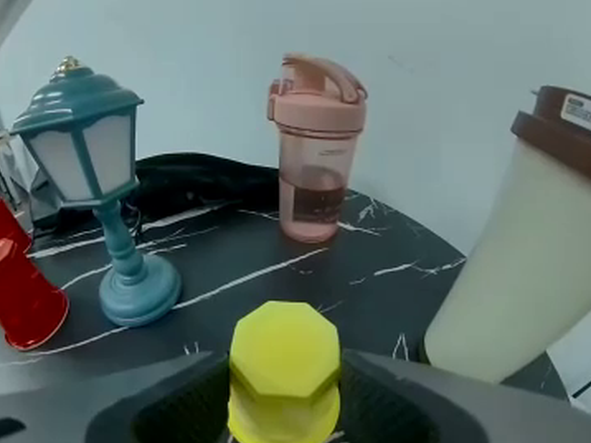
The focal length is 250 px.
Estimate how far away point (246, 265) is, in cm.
24.9
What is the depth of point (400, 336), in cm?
18.4
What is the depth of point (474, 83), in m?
0.244
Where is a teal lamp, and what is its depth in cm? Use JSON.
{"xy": [78, 123], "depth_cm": 9.6}
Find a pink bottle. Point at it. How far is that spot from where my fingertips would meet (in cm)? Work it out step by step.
Where the fingertips would meet: at (264, 347), depth ~ 10.7 cm
Pink bottle: at (317, 104), depth ~ 19.7 cm
Ahead = object depth - fingertip depth = 19.7 - 10.7 = 9.0 cm
Right of the fingertips ~ 3.9 cm
Down from the fingertips ~ -16.0 cm
Straight-line distance = sqrt(ahead**2 + right**2 + down**2) = sqrt(9.0**2 + 3.9**2 + (-16.0)**2) = 18.8 cm
